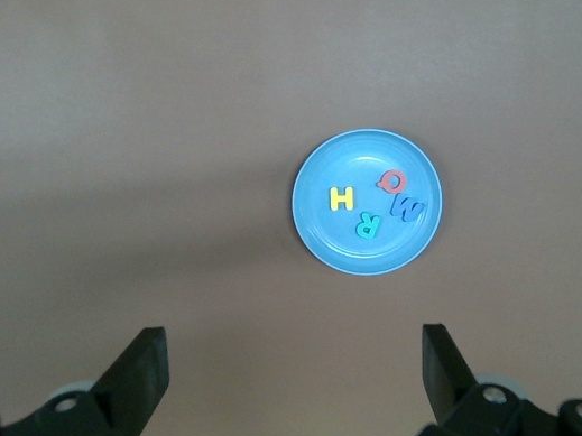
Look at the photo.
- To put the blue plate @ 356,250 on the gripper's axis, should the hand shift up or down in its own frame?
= down
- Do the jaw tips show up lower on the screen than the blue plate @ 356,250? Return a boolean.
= true
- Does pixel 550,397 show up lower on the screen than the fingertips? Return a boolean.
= true
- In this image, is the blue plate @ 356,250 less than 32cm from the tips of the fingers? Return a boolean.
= false
